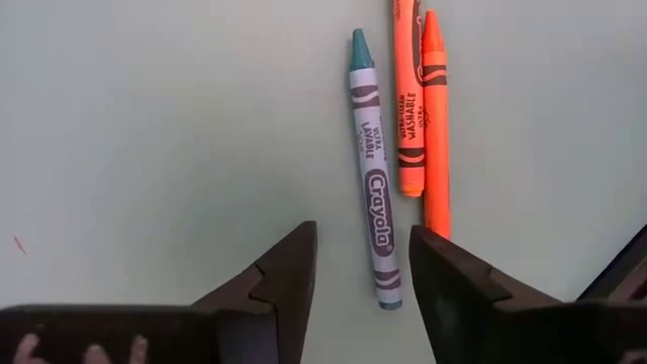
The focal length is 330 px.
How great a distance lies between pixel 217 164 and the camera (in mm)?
95

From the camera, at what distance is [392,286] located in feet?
0.361

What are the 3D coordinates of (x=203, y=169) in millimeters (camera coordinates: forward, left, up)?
(94, 37, 4)

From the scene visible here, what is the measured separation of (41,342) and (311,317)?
0.263 feet

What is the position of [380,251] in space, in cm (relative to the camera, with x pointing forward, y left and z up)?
(10.8, -1.6, -2.3)

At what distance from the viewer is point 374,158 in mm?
105

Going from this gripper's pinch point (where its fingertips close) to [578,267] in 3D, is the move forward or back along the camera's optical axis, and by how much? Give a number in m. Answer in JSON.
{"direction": "forward", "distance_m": 0.020}

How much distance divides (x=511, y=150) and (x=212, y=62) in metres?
0.103

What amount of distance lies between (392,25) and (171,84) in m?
0.069

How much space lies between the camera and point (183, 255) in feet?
0.313

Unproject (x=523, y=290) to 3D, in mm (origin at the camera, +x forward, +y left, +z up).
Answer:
(64, -38, -21)

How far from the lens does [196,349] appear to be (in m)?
0.037

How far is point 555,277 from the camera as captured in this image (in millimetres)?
127

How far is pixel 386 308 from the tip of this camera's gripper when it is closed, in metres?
0.027

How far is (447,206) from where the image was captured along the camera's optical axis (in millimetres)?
110

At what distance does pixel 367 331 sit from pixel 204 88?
0.093m

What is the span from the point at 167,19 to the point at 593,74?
0.146m

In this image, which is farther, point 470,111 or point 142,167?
point 470,111

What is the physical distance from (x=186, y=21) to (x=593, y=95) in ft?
0.469

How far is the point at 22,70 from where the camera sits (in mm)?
81

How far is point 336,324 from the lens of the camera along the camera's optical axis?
109 millimetres

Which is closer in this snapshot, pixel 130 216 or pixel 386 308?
pixel 130 216

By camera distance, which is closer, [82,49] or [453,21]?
[82,49]

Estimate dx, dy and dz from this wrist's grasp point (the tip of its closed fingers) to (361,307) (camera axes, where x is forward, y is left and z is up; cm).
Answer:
(0.2, 0.0, -2.4)

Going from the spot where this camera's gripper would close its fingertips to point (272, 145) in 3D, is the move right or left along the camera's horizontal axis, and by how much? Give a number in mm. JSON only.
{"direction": "left", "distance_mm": 28}
